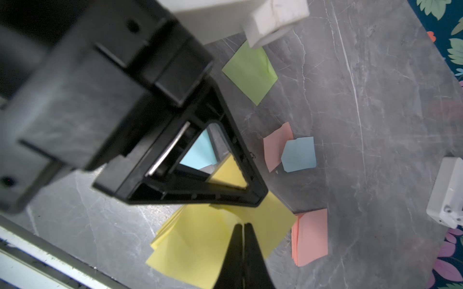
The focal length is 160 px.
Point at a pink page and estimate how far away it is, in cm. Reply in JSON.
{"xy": [275, 141], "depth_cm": 26.5}
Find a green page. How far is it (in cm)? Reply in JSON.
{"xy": [248, 69], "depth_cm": 25.3}
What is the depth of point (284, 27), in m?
0.093
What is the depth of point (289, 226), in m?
0.125
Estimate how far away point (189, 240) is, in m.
0.102
